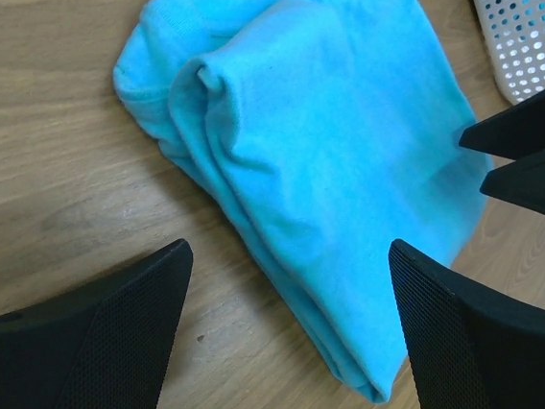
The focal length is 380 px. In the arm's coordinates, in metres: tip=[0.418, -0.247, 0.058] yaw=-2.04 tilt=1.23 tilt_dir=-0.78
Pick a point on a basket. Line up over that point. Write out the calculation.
Basket: at (543, 13)
Spot straight below the gripper: (255, 252)
Offset right in the picture ≈ 0.288 m
Offset up in the picture ≈ 0.243 m
Picture right, in the arm's axes = (cos(yaw), sin(yaw)) = (cos(-2.04), sin(-2.04)) = (-0.452, -0.892)
Picture up, in the arm's axes = (-sin(yaw), cos(yaw)) = (0.892, -0.452)
Move = offset right × picture right + offset up × picture up = 0.288 × (-0.452, -0.892) + 0.243 × (0.892, -0.452) = (0.087, -0.367) m
Target = tip + move = (0.418, -0.247) + (0.087, -0.367) = (0.505, -0.614) m
Distance to move = √(0.087² + (-0.367)²) = 0.377 m
Lined up already (within 0.02 m)? 0.377 ≥ 0.02, so no
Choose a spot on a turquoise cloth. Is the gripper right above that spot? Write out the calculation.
Turquoise cloth: at (311, 105)
Spot straight below the gripper: (255, 252)
Offset right in the picture ≈ 0.026 m
Offset up in the picture ≈ 0.076 m
Picture right, in the arm's axes = (cos(yaw), sin(yaw)) = (cos(-2.04), sin(-2.04)) = (-0.452, -0.892)
Picture up, in the arm's axes = (-sin(yaw), cos(yaw)) = (0.892, -0.452)
Move = offset right × picture right + offset up × picture up = 0.026 × (-0.452, -0.892) + 0.076 × (0.892, -0.452) = (0.056, -0.058) m
Target = tip + move = (0.418, -0.247) + (0.056, -0.058) = (0.474, -0.305) m
Distance to move = √(0.056² + (-0.058)²) = 0.081 m
Lined up (within 0.02 m)? 0.081 ≥ 0.02, so no
